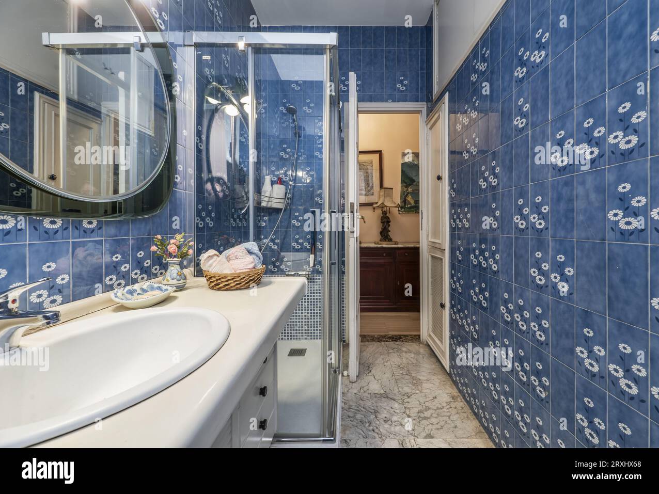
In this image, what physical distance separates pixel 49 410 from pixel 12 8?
0.83 m

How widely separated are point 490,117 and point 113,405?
5.68 feet

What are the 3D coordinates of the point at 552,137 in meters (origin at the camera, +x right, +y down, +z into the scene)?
(0.77, -0.38, 0.98)

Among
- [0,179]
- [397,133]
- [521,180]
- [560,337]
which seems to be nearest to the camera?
[0,179]

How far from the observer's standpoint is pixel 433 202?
2493 millimetres

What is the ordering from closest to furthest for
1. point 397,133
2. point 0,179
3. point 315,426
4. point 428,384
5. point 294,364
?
1. point 0,179
2. point 315,426
3. point 294,364
4. point 428,384
5. point 397,133

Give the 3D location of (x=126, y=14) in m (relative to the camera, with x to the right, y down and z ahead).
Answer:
(-0.67, -0.77, 0.95)

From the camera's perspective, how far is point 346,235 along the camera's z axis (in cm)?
202

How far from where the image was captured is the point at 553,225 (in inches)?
38.4

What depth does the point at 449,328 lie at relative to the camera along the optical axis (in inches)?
83.8

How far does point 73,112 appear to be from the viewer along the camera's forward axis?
2.44ft

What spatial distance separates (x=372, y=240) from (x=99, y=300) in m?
3.36

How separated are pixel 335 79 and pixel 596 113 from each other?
1.22m

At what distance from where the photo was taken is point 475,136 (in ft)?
5.27

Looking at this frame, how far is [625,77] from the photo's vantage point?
72 cm

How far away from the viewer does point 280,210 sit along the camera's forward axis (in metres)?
1.48

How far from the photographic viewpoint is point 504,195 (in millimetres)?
1290

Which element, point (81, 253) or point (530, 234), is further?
point (530, 234)

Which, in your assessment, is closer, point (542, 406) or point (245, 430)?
point (245, 430)

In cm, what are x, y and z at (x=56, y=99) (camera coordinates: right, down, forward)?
(-67, -36, 70)

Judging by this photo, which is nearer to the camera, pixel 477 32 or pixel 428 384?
pixel 477 32

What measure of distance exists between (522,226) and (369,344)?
191cm

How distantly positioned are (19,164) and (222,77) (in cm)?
106
